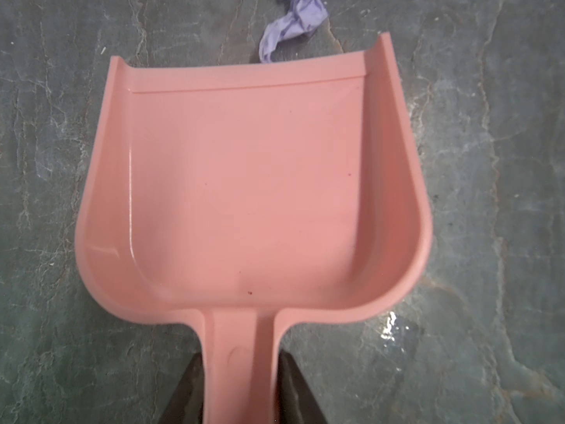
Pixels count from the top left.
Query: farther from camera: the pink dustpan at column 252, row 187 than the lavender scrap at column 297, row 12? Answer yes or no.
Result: no
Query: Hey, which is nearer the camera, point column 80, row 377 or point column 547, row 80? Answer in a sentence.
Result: It looks like point column 80, row 377 is nearer.
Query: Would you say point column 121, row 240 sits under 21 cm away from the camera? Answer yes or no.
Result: yes
